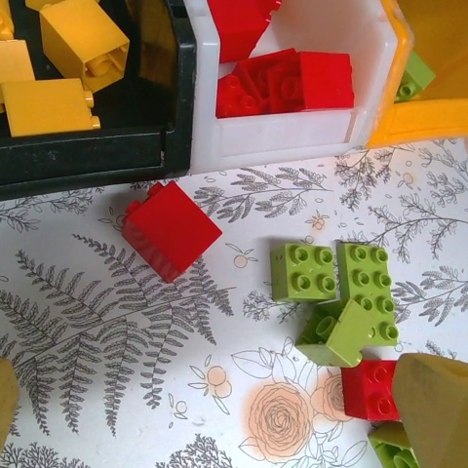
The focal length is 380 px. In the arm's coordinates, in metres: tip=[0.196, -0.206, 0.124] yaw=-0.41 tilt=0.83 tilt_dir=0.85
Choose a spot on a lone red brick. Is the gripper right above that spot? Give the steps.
Lone red brick: pixel (172, 229)
Going straight down, the gripper lands at: (135, 370)
Offset right in the picture ~ 0.010 m
Offset up in the picture ~ 0.067 m
Picture right, in the arm's axes = (cos(yaw), sin(yaw)) = (cos(-0.41), sin(-0.41)) = (0.917, -0.399)
Picture up, in the arm's axes = (-sin(yaw), cos(yaw)) = (0.399, 0.917)
Move = offset right * picture right + offset up * picture up = 0.010 * (0.917, -0.399) + 0.067 * (0.399, 0.917) = (0.036, 0.057) m
Goal = tip + move = (0.196, -0.206) + (0.036, 0.057) = (0.232, -0.149) m
Distance to move = sqrt(0.036**2 + 0.057**2) = 0.067 m
Lined up (within 0.02 m)? 0.067 >= 0.02, so no
